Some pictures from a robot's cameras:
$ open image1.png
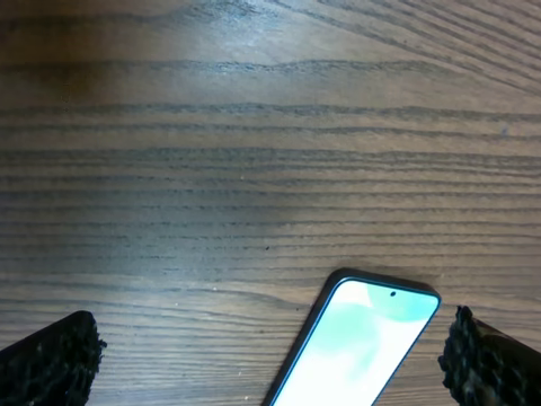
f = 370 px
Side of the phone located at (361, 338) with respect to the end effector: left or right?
right
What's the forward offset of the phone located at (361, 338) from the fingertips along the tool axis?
around 3.3 in
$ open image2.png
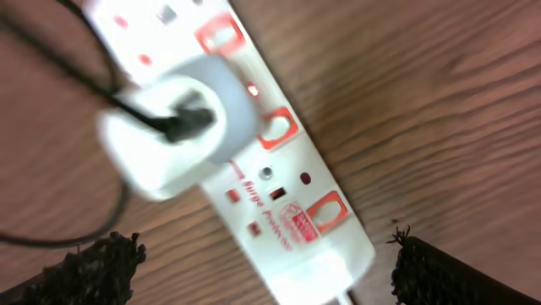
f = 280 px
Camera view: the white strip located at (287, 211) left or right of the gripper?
right
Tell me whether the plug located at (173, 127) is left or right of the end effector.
left
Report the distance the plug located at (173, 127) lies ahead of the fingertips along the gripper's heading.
around 0.5 in
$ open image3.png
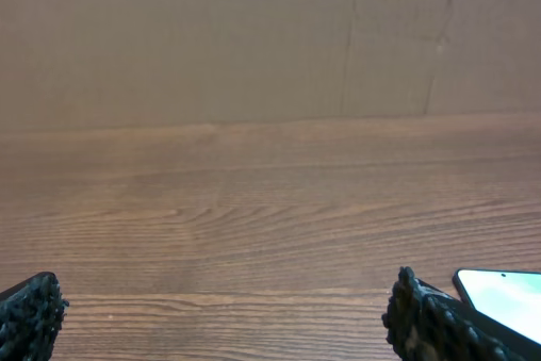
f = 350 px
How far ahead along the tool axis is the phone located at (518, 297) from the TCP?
around 5.0 in
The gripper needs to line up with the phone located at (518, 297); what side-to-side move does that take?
right: 8.8 in
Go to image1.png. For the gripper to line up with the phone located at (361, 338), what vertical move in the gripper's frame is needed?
down: 3.5 in
